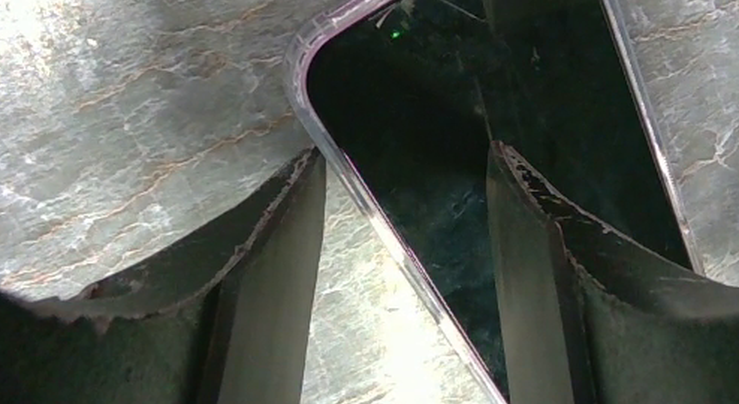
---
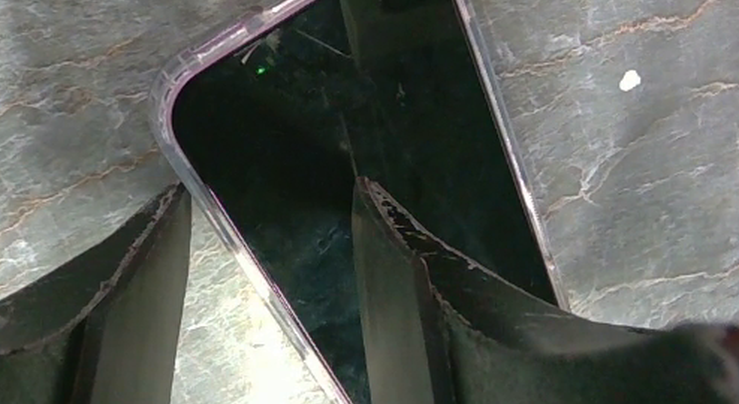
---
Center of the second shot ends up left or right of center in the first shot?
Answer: Right.
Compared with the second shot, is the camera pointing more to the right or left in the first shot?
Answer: Left.
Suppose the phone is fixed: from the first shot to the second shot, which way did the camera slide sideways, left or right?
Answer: Right.
